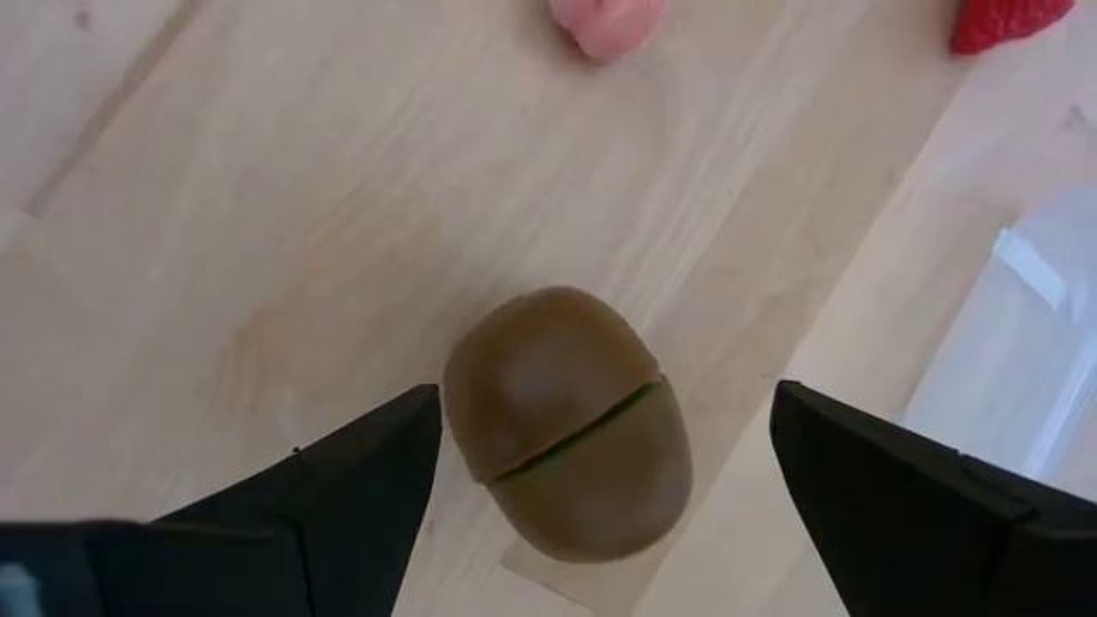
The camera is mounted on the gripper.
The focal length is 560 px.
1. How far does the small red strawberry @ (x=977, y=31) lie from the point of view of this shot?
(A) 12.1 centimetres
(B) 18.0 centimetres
(B) 18.0 centimetres
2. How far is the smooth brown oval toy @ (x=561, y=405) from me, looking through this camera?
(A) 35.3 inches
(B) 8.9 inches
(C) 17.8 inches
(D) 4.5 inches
(D) 4.5 inches
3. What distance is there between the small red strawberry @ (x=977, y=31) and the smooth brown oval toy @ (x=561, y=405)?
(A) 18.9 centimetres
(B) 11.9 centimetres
(A) 18.9 centimetres
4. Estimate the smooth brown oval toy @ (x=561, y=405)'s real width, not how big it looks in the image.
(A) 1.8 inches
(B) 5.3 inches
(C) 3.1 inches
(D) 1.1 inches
(A) 1.8 inches
